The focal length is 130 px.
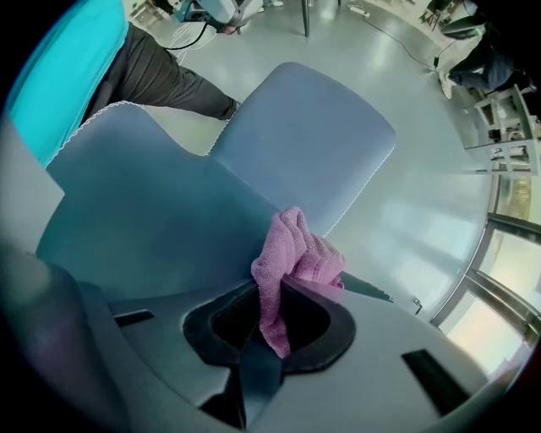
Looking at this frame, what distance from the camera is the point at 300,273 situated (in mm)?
107

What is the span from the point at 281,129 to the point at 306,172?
11.7 centimetres

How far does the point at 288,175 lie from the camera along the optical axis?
28.6 centimetres

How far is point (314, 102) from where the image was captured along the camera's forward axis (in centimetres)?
24.1

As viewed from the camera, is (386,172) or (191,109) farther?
(386,172)

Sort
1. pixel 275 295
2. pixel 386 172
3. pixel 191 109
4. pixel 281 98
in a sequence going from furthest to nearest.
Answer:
1. pixel 386 172
2. pixel 191 109
3. pixel 281 98
4. pixel 275 295

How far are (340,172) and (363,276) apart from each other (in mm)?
865

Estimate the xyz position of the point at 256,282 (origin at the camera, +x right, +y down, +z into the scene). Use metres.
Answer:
(-0.011, 0.052, 0.091)

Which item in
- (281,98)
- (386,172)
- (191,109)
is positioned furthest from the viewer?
(386,172)

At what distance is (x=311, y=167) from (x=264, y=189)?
12.1 cm

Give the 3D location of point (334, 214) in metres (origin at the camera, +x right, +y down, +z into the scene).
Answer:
(0.152, 0.000, 0.291)

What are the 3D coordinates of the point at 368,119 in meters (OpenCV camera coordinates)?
(0.240, -0.235, 0.227)

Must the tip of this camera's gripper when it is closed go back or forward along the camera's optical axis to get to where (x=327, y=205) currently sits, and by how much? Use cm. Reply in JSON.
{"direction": "forward", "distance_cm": 18.1}

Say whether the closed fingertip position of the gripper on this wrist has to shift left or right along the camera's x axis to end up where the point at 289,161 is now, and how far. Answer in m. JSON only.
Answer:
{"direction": "right", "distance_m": 0.048}

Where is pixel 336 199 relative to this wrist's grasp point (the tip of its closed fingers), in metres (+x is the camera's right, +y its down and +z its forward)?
(0.160, -0.089, 0.176)

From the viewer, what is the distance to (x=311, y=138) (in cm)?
26.2

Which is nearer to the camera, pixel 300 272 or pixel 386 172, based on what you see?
pixel 300 272

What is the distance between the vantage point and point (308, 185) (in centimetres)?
28.5

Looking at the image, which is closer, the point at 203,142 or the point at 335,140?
the point at 335,140

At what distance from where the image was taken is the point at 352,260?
73.9 cm

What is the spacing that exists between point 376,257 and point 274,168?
915 mm

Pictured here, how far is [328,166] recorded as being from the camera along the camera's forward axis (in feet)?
0.88

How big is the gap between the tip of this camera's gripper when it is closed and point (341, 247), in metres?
0.79

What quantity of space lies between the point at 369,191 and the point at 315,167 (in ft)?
2.02

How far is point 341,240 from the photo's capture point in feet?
2.39

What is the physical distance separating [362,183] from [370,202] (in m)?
0.54

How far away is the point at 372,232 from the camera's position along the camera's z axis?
2.246ft
